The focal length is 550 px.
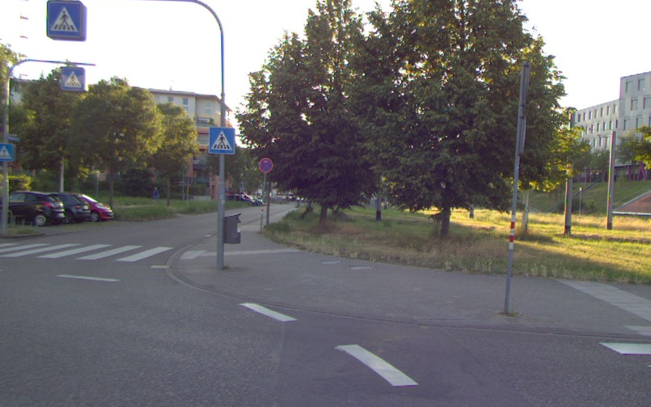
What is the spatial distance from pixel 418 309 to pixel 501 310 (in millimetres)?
1221

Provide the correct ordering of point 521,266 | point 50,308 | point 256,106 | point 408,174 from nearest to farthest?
point 50,308 < point 521,266 < point 408,174 < point 256,106

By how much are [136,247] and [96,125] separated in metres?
18.7

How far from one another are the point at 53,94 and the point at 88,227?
24051 millimetres

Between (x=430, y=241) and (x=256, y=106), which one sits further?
(x=256, y=106)

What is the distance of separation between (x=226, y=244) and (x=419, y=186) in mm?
6410

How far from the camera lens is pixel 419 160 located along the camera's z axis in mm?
15545

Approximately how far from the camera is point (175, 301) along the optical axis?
26.0 ft

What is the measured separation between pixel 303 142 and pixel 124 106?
1477 centimetres

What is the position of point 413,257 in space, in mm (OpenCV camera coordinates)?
(2231, 1300, 13583)

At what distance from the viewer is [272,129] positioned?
23806 mm

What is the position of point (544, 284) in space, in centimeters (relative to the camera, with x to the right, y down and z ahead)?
(409, 144, 992)

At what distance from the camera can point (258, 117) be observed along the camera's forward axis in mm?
25023

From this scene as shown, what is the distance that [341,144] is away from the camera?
24108 mm

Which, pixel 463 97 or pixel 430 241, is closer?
pixel 463 97

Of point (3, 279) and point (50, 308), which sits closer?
point (50, 308)

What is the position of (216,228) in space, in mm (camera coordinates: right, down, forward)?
(-4613, 1017, 23522)

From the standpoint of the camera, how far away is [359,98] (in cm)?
1734

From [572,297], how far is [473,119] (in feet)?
24.4

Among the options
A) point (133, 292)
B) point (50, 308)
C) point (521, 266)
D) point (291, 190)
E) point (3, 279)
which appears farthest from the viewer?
point (291, 190)

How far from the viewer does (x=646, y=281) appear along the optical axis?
10.2 meters

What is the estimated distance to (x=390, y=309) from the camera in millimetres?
7906

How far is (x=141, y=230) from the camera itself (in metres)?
22.4
